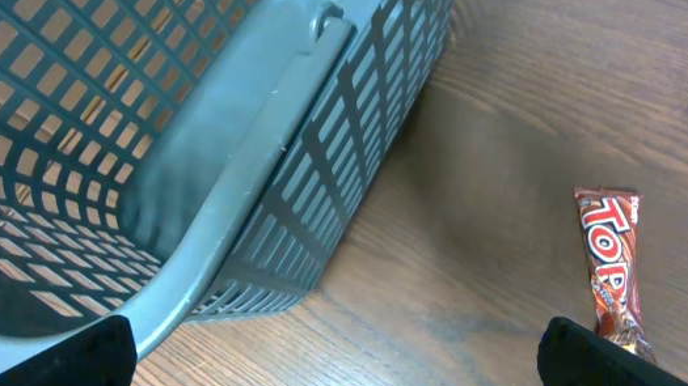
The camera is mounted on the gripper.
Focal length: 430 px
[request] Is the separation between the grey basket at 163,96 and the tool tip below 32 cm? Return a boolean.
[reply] false
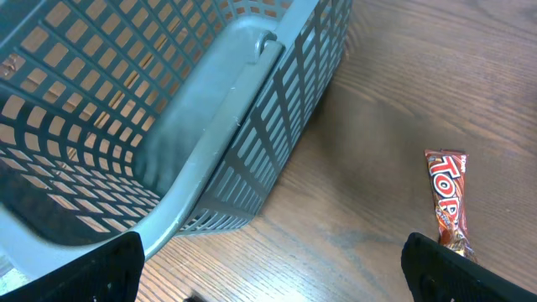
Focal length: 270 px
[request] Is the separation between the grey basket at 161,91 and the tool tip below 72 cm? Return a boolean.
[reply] true
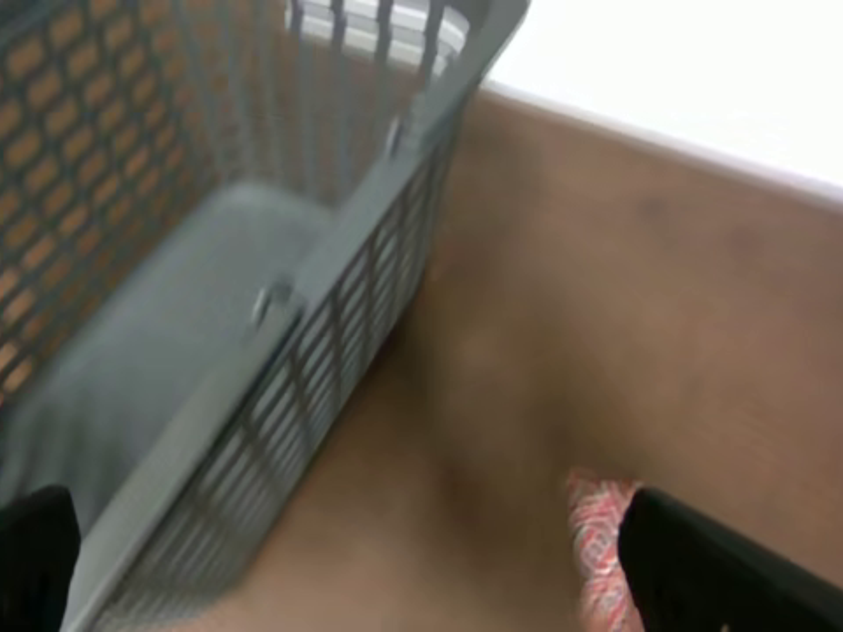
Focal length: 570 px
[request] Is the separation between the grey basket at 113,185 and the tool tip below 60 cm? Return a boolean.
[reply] true
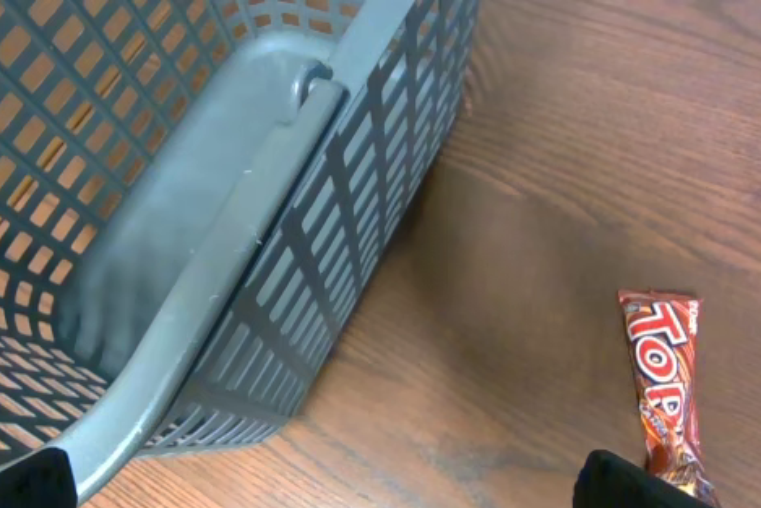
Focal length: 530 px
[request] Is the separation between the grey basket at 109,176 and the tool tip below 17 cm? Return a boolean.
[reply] false
